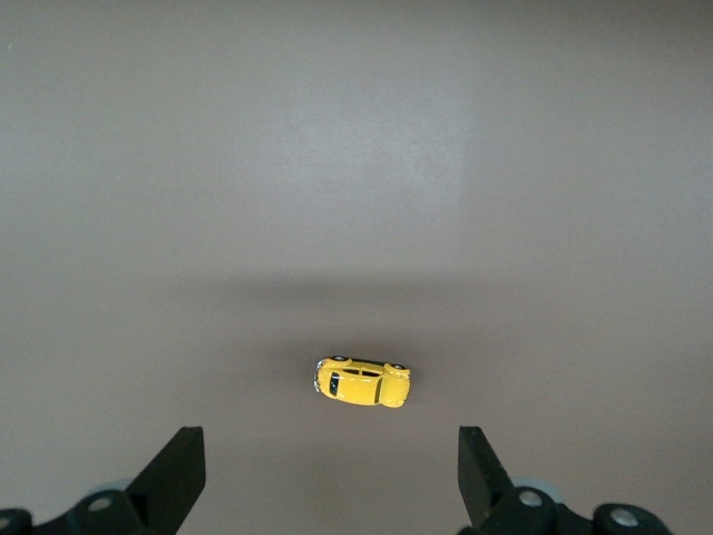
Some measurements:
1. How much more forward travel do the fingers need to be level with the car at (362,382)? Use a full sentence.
Only counting the approach direction, the car at (362,382) is forward of the fingertip plane by 0.301 meters.
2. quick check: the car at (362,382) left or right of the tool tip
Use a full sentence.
To bring the tool in line with the car at (362,382), nudge it right.
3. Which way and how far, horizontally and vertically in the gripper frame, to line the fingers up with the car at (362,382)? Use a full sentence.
To line the gripper up with the car at (362,382) in its own frame, it should move 0.013 meters right and 0.085 meters down.
